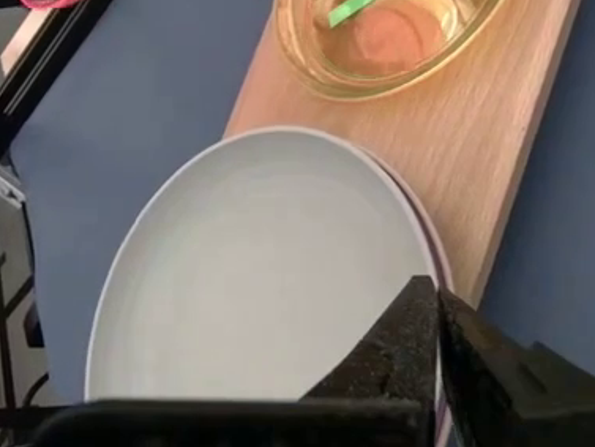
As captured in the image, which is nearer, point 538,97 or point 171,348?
point 538,97

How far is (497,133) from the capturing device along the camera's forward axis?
214mm

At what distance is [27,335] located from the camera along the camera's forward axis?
1.734 feet

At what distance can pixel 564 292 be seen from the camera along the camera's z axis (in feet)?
0.72

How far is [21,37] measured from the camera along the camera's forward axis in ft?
2.40

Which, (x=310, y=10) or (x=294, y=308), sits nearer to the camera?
(x=294, y=308)

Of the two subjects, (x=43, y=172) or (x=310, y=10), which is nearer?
(x=310, y=10)

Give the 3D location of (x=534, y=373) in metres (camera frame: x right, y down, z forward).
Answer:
(0.030, 0.019, 0.062)

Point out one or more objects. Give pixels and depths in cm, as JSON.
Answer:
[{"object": "wooden shelf", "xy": [502, 157], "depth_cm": 21.0}]

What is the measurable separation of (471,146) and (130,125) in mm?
361

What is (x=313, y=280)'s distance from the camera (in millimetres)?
241

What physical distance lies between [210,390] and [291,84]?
0.581 ft

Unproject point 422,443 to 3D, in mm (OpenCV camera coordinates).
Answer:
(9, 16, 36)

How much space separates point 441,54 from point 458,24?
0.057ft

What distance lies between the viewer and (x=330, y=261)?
0.770 ft

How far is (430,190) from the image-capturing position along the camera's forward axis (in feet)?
0.76

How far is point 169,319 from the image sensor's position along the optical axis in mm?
279

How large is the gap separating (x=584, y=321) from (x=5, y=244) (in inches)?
111.64
